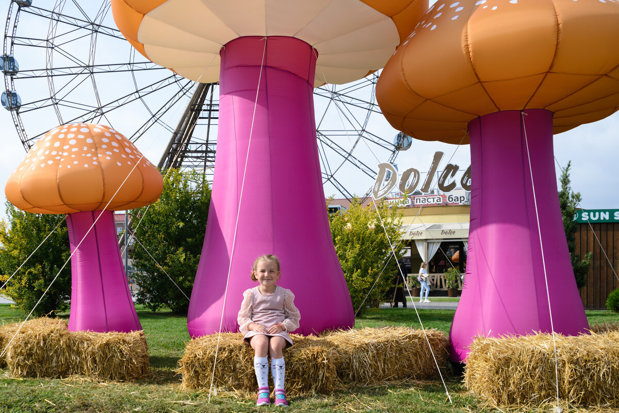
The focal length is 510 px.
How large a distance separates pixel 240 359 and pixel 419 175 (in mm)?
15827

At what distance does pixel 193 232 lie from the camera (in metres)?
12.8

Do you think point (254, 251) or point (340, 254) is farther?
point (340, 254)

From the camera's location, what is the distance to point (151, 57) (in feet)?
20.8

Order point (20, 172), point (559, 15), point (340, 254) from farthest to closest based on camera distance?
point (340, 254) > point (20, 172) > point (559, 15)

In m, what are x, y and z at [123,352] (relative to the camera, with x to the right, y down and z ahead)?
(-1.60, 1.26, 4.40)

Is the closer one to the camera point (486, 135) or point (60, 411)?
point (60, 411)

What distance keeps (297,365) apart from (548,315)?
2.25 metres

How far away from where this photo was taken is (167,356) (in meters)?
5.86

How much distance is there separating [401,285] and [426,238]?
6.57 meters

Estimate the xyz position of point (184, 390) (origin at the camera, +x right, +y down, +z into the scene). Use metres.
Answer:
(-0.97, 1.43, 3.98)

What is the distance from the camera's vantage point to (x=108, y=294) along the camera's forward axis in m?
5.88

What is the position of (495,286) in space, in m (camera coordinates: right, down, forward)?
(1.69, 0.73, 4.64)

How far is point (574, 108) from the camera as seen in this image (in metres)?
4.84

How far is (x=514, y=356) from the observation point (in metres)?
3.60

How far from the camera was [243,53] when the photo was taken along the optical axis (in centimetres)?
563

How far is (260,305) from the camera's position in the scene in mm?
4074

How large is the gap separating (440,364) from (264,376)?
72.8 inches

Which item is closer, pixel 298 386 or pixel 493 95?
pixel 298 386

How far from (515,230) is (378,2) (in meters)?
2.60

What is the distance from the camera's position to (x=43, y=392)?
3.80m

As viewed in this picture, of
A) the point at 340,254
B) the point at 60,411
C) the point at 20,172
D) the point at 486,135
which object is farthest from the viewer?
the point at 340,254

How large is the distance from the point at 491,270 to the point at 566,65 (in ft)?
6.12
